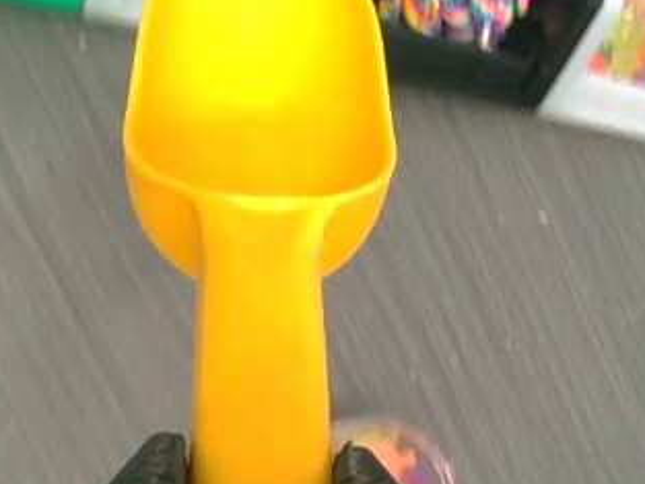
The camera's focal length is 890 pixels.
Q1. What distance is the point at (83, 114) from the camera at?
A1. 16.7 inches.

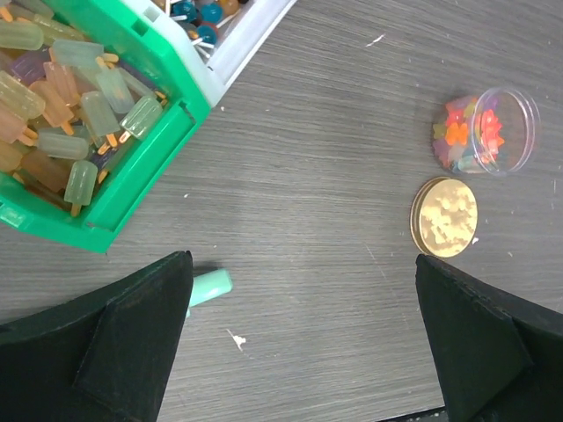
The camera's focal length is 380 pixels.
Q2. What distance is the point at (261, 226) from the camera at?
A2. 12.5 inches.

